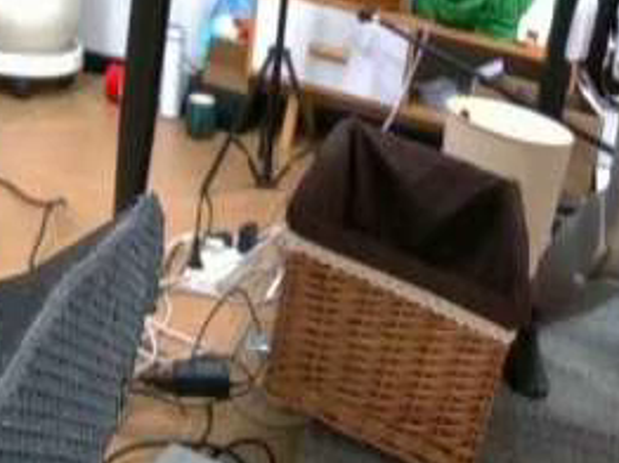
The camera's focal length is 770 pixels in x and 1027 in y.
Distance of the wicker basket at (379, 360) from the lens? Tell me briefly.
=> Approximately 98.1 cm.
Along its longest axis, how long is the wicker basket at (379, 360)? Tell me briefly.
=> Maybe 28.5 cm.
